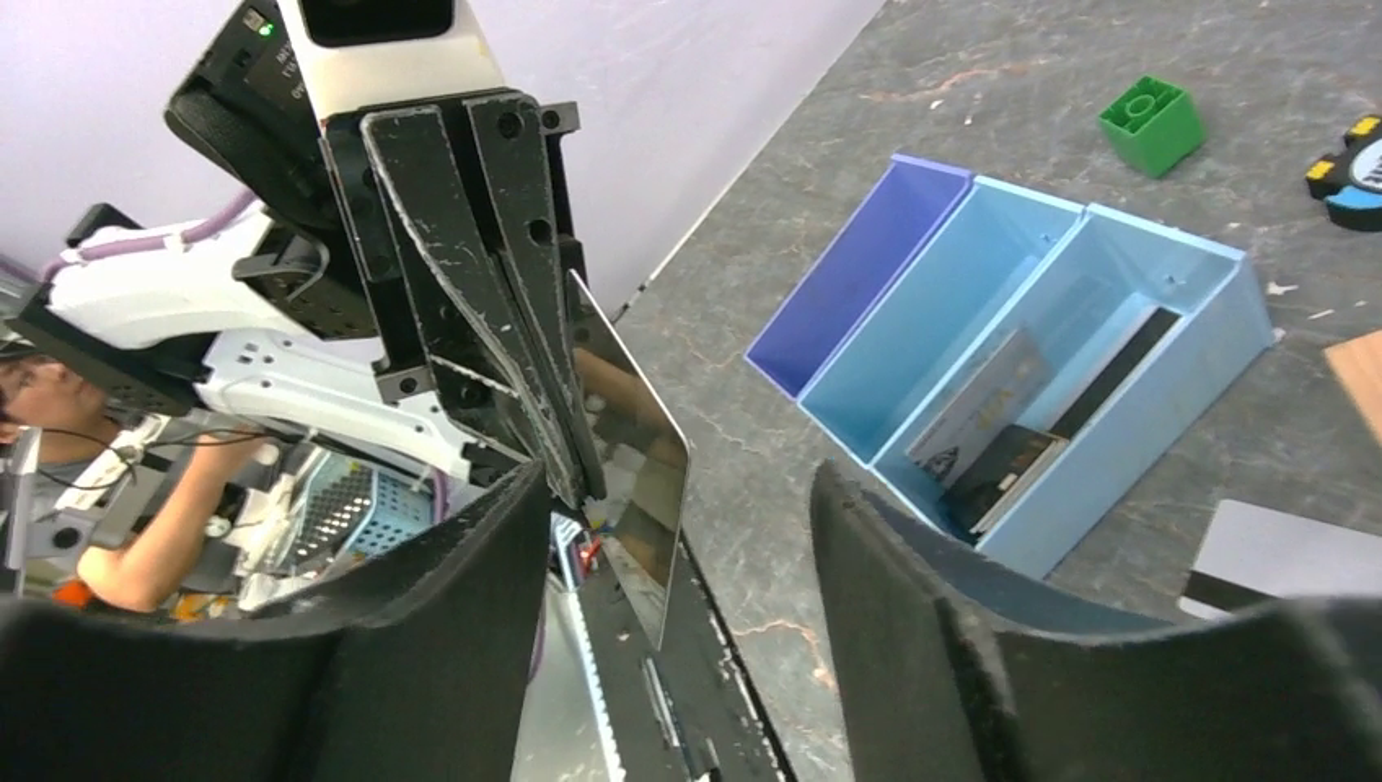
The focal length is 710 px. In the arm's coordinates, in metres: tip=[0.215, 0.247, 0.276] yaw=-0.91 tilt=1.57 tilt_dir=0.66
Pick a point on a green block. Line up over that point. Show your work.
Green block: pixel (1149, 123)
Where the gripper would land: (1105, 718)
Offset right in the picture ≈ 0.132 m
Offset up in the picture ≈ 0.268 m
Picture right, in the arm's axes = (cos(yaw), sin(yaw)) = (cos(-0.91), sin(-0.91)) = (0.614, -0.790)
Picture up, in the arm's axes = (-sin(yaw), cos(yaw)) = (0.790, 0.614)
Move = offset right × picture right + offset up × picture up = 0.132 × (0.614, -0.790) + 0.268 × (0.790, 0.614) = (0.293, 0.060) m
Target = tip + move = (0.215, 0.247) + (0.293, 0.060) = (0.508, 0.307) m
Length of the move = √(0.293² + 0.060²) = 0.299 m
Lined up already (within 0.02 m)? 0.299 ≥ 0.02, so no
